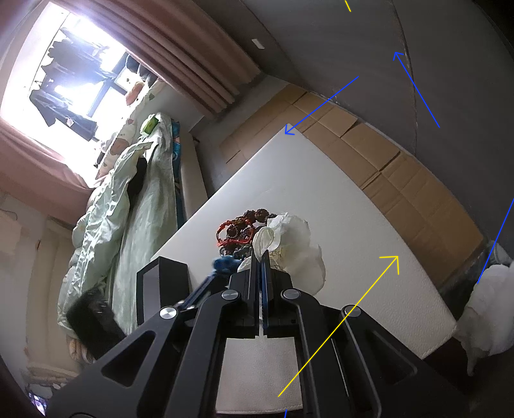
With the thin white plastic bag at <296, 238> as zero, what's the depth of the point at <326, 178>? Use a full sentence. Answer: From the viewpoint, the point at <326, 178> is farther than the thin white plastic bag at <296, 238> by approximately 10.1 centimetres.
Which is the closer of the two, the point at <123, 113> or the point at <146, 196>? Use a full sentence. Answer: Of the two, the point at <123, 113> and the point at <146, 196>, the one nearest the camera is the point at <146, 196>.
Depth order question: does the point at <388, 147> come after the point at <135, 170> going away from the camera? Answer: no
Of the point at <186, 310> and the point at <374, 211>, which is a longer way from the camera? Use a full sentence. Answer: Ranking the point at <186, 310> and the point at <374, 211> by depth, the farther comes out as the point at <374, 211>.
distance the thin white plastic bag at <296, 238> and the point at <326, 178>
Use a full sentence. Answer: Measured point to point, the thin white plastic bag at <296, 238> and the point at <326, 178> are 13.0 centimetres apart.
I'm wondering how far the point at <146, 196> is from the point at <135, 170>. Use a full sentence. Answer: distance from the point at <135, 170> to the point at <146, 196> is roughly 17.5 centimetres
